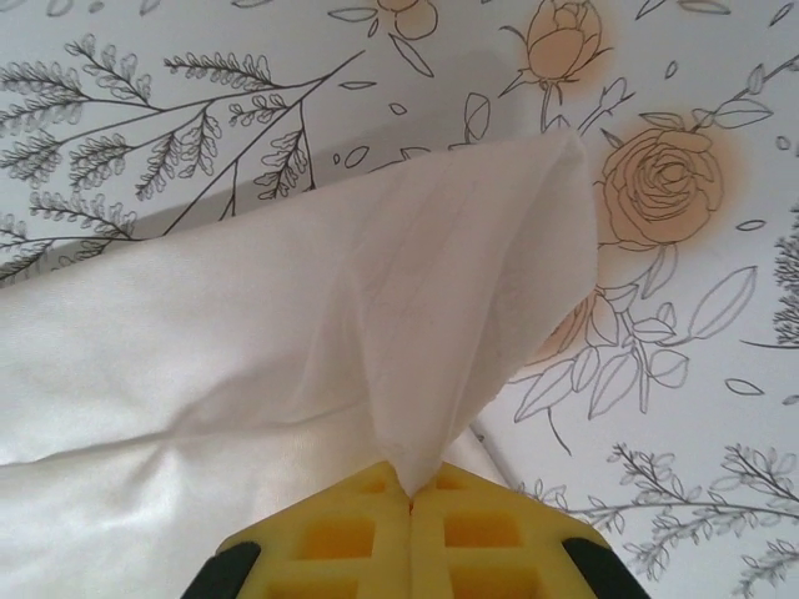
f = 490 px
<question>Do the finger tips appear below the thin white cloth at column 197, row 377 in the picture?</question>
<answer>Yes.</answer>
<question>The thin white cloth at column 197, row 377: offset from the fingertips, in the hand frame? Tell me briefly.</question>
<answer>You'd move 4.8 cm left, 0.8 cm up and 2.5 cm forward.</answer>
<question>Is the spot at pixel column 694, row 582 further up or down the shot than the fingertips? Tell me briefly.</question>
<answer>In the shot, the spot at pixel column 694, row 582 appears further down.</answer>
